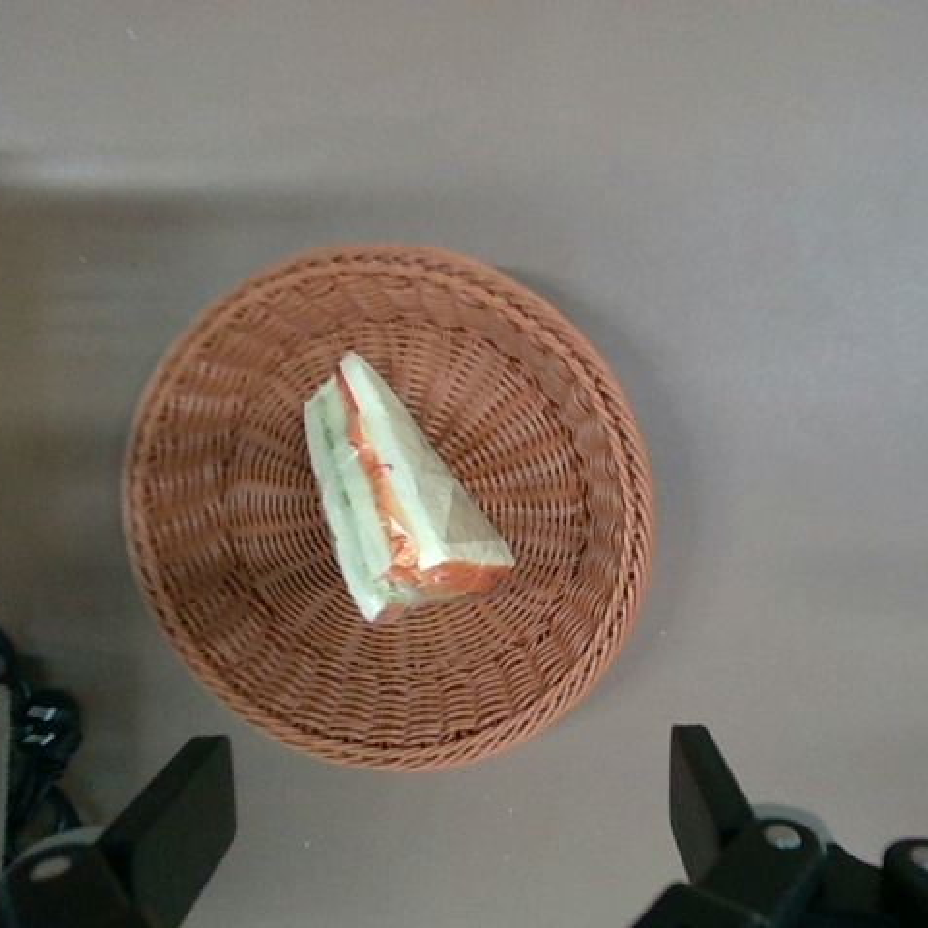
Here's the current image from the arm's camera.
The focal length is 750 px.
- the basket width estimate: 290 mm.
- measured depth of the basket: 446 mm.
